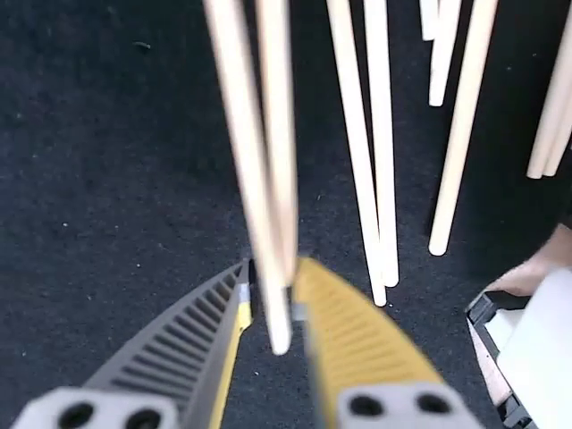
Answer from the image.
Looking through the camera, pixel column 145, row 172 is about 14.2 cm away.
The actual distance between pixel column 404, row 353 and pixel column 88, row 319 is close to 13.6 cm.
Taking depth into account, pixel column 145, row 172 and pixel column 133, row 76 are 3.2 cm apart.
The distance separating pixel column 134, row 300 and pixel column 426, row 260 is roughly 11.8 cm.
